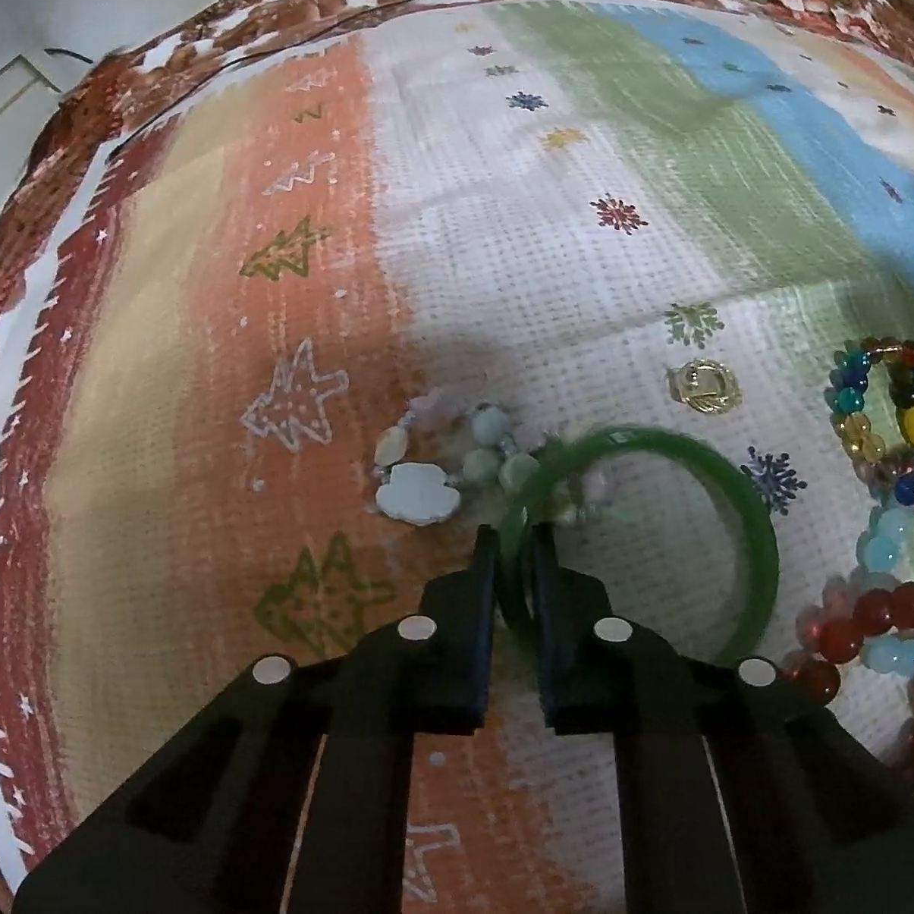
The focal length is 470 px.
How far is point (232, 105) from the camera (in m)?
0.26
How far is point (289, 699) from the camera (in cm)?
5.9
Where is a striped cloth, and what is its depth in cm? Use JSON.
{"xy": [521, 247], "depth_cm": 15.9}
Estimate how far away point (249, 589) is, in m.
0.11
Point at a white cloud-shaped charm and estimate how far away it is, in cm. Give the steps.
Location: (419, 494)
Endpoints: (381, 483), (459, 504)
Size in the image = √((459 − 381)² + (504 − 483)²) = 81 px
Actual size ≈ 2.2 cm
Distance from the camera = focal length × actual size ÷ size in the image = 470 × 2.2 ÷ 81 = 12.8 cm
